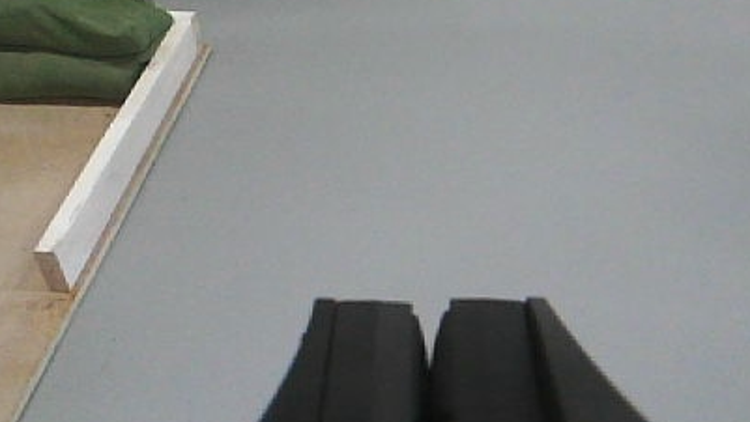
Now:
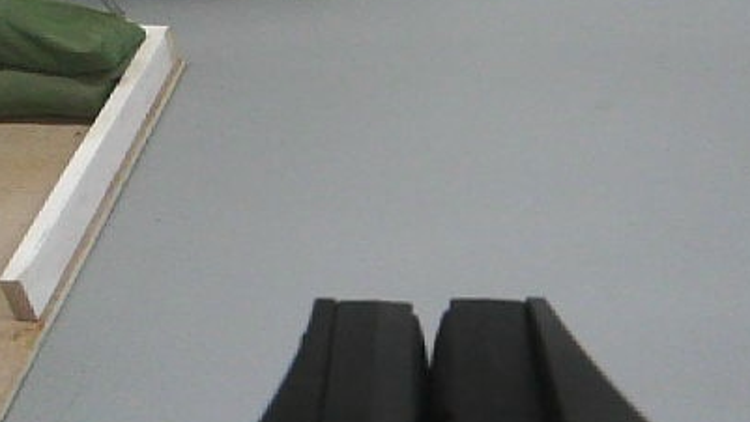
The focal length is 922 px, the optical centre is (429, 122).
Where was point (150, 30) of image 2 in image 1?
[178, 16]
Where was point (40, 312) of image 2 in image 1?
[72, 283]
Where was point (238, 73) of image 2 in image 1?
[262, 59]
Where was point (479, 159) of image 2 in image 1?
[498, 144]
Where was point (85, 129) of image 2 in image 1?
[114, 111]
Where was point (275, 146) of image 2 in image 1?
[299, 129]
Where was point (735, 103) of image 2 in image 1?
out of view
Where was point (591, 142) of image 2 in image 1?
[608, 129]
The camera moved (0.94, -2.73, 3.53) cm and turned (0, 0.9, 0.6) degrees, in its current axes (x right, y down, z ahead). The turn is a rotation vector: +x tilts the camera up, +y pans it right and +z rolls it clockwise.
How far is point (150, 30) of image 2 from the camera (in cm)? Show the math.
Same point in image 1: (178, 16)
Lens distortion: small
Without the rotation = (178, 16) rotated by (0, -0.9, -0.6) degrees = (161, 18)
Parallax in y = 18 − 30 = -12 px
Pixels from centre = 18 − 122 = -104 px
Depth = (focal length × move down − pixels from centre × move ahead) ÷ parallax = (922 × (-2.73) − (-104) × 3.53) ÷ (-12) = (-2517.06 − (-367.12)) ÷ (-12) = -2149.94 ÷ (-12) = 179.2 cm
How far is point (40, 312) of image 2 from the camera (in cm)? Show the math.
Same point in image 1: (72, 283)
Lens distortion: small
Without the rotation = (72, 283) rotated by (0, -0.9, -0.6) degrees = (57, 288)
Parallax in y = 288 − 312 = -24 px
Pixels from centre = 288 − 122 = 166 px
Depth = (focal length × move down − pixels from centre × move ahead) ÷ parallax = (922 × (-2.73) − 166 × 3.53) ÷ (-24) = (-2517.06 − 585.98) ÷ (-24) = -3103.04 ÷ (-24) = 129.3 cm
